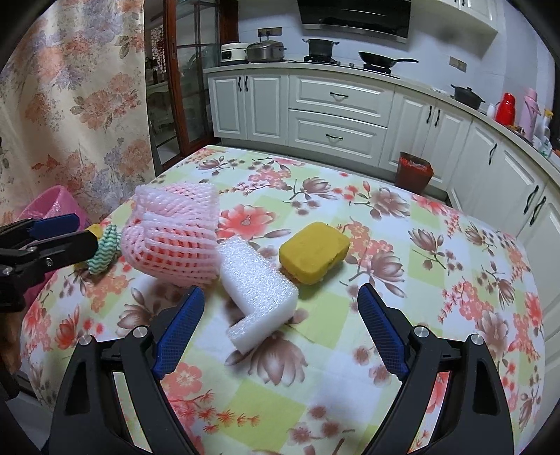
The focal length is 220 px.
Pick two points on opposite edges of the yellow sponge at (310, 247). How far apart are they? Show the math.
Physical size ≈ 5.2 cm
Edges: (297, 232), (329, 270)
Size in the image = √((329 - 297)² + (270 - 232)²) = 50 px
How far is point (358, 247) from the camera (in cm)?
25.3
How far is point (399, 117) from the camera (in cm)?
113.6
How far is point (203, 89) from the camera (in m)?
1.681
